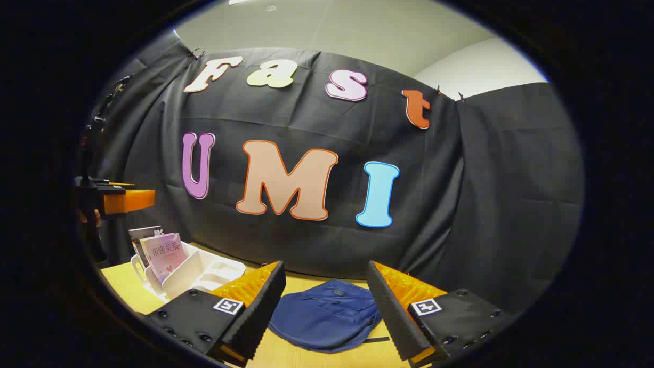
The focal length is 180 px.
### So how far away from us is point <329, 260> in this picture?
685 mm

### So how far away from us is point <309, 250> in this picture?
674 mm

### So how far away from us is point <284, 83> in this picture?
679 mm

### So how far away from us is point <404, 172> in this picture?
750 mm

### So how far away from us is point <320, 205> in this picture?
666 mm

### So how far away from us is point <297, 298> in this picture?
440 mm

